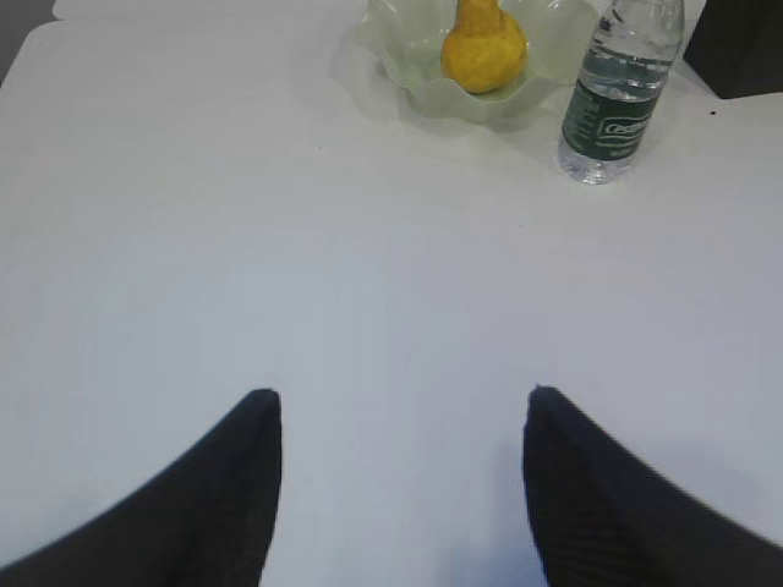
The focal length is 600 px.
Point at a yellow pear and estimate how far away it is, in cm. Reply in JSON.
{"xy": [482, 47], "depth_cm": 51.6}
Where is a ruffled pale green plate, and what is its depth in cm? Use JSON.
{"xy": [403, 37], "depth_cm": 58.2}
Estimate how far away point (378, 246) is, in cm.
44.5
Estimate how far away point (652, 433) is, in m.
0.356
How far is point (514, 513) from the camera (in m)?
0.328
